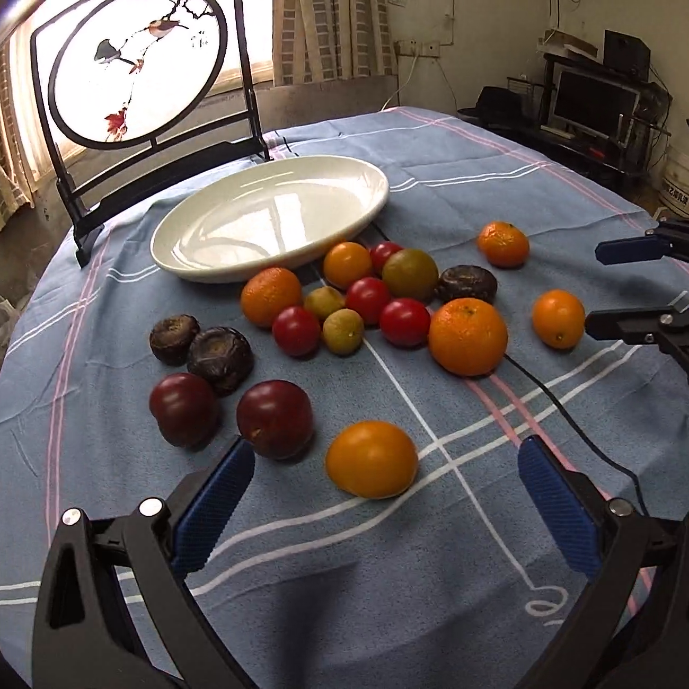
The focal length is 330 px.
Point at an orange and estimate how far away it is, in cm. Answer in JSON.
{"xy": [372, 458], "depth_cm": 12.6}
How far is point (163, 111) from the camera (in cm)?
30.8
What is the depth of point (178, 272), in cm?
21.5
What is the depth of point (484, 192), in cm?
35.6
